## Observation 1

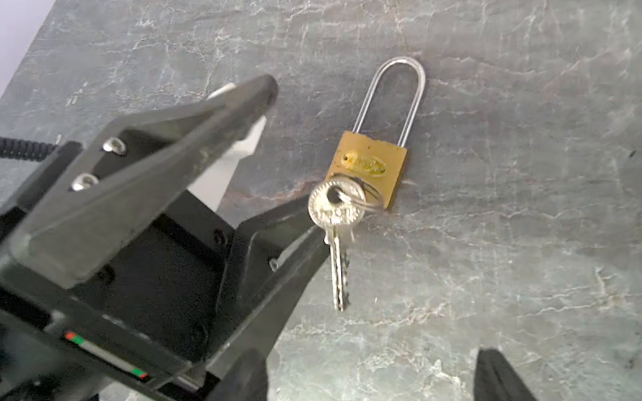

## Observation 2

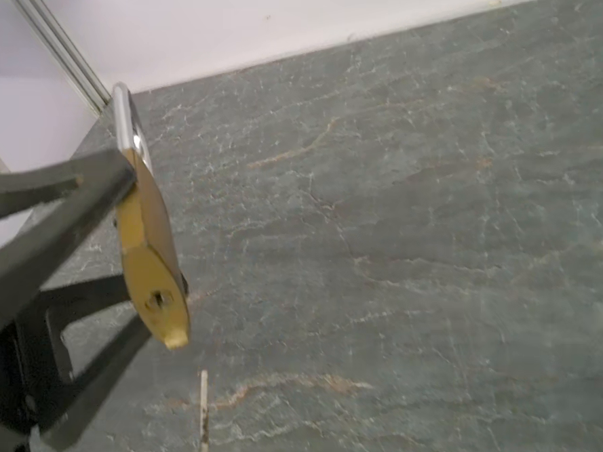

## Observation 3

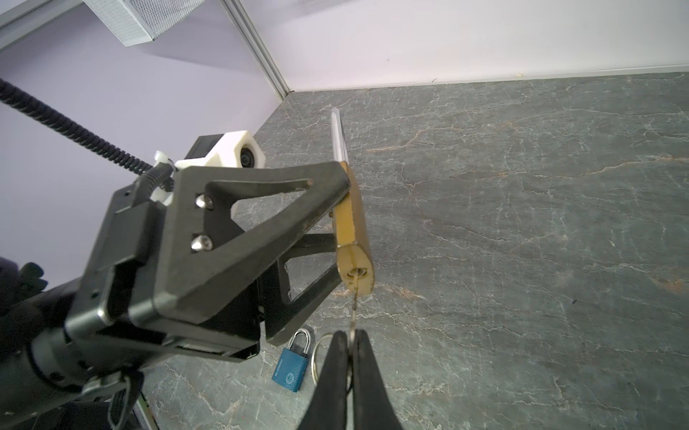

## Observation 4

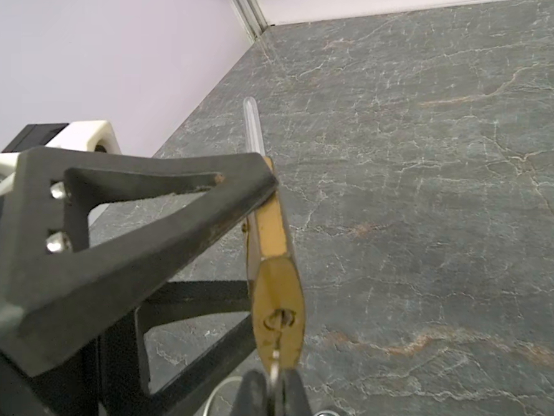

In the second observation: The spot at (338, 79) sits 57.0 cm from the camera.
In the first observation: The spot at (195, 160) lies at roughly 13.0 cm from the camera.
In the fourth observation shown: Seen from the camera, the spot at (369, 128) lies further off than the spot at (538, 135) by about 10.7 cm.
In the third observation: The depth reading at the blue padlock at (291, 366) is 29.4 cm.
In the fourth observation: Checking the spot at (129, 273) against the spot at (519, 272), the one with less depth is the spot at (129, 273).
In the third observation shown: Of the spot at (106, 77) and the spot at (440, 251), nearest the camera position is the spot at (440, 251).
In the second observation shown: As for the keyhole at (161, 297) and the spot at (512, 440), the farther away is the spot at (512, 440).
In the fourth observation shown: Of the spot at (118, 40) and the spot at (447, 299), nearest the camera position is the spot at (447, 299).
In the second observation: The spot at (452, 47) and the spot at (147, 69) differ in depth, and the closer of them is the spot at (452, 47).
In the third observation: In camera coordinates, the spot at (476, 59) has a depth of 46.8 cm.
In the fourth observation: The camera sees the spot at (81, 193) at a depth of 13.3 cm.
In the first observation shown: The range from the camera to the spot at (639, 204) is 23.5 cm.
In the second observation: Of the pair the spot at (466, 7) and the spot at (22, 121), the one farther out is the spot at (22, 121).
